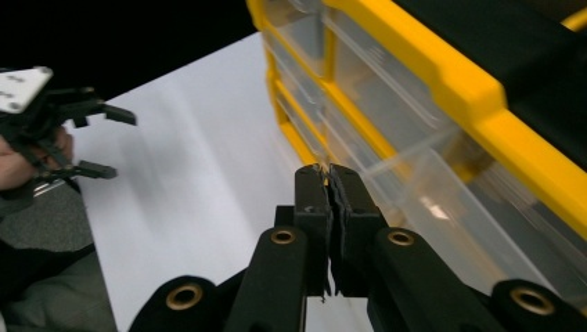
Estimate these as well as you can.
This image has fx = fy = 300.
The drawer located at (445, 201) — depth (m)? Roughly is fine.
0.15 m
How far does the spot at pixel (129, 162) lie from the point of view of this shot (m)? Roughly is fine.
0.51 m
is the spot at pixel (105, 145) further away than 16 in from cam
yes
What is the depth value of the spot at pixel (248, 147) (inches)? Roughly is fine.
20 in
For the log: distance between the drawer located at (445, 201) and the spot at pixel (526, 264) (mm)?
43 mm
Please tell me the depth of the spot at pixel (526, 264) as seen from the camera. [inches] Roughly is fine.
5 in
